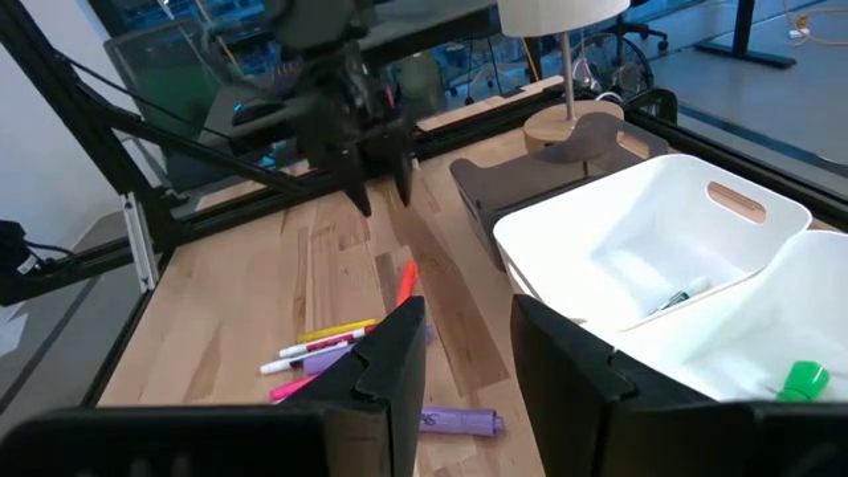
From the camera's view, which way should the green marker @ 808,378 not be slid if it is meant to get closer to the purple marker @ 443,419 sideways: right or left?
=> Right
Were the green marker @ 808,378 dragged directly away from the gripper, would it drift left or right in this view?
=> Right
